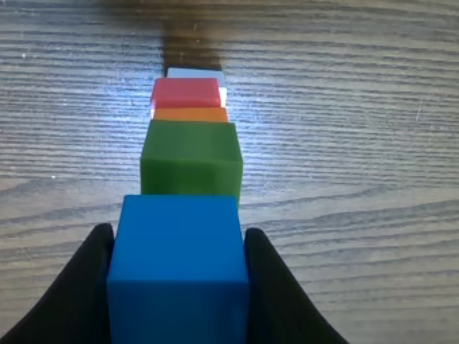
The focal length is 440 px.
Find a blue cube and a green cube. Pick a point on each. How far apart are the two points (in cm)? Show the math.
Blue cube: at (176, 278), depth ≈ 8.2 cm
Green cube: at (192, 164), depth ≈ 11.7 cm
Gap in the image plane ≈ 1.8 cm
Depth gap = 11.7 - 8.2 = 3.5 cm
Straight-line distance = √(gap in the image plane² + depth gap²) = √(1.8² + 3.5²) = 3.9 cm
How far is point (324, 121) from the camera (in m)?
0.215
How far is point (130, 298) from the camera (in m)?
0.083
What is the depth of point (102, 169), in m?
0.229
